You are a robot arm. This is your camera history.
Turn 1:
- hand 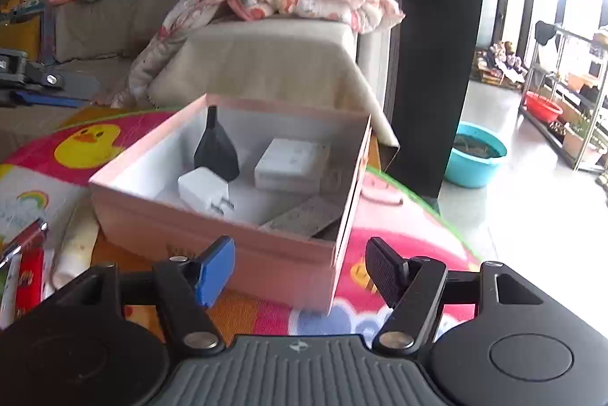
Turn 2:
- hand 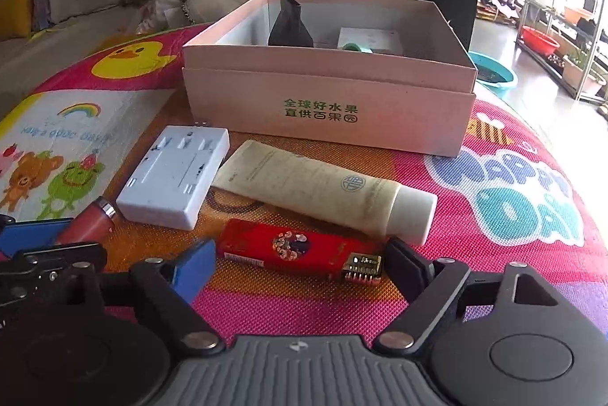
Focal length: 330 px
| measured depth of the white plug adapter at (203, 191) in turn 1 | 29.8 cm |
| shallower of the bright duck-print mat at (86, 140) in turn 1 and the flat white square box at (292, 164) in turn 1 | the flat white square box |
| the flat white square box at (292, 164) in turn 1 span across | 6.7 cm |
